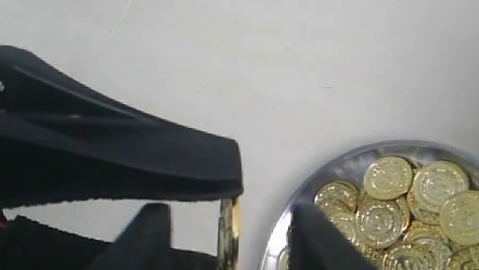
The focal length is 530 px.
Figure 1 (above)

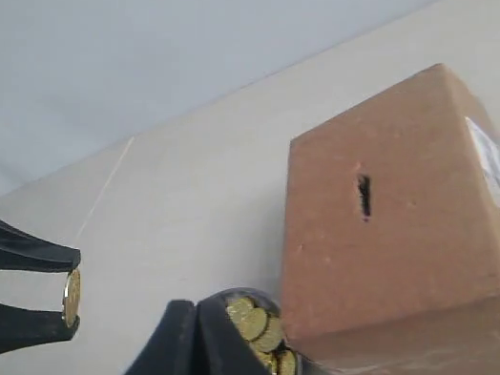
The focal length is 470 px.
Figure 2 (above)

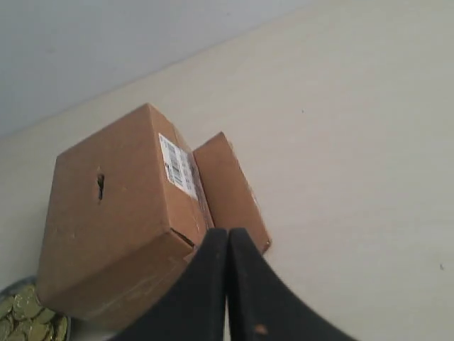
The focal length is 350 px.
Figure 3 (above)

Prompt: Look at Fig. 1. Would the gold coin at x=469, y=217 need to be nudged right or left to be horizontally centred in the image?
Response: left

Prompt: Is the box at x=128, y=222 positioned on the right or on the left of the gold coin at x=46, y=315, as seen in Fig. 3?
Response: right

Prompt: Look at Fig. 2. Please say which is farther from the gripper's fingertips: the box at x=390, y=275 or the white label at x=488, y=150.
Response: white label

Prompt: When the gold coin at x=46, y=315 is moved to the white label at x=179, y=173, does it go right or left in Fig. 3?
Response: right

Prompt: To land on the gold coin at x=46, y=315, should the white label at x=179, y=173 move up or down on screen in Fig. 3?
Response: down

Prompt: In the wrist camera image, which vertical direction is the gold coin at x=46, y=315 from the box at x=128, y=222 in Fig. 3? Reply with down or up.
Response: down

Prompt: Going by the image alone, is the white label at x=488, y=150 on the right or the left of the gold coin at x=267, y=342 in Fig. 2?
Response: right

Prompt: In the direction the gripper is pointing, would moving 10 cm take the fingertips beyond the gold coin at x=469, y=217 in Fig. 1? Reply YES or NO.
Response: NO

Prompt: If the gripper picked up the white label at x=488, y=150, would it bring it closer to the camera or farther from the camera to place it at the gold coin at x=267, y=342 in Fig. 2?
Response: farther

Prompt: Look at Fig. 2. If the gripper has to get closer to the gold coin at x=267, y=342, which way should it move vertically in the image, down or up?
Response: down

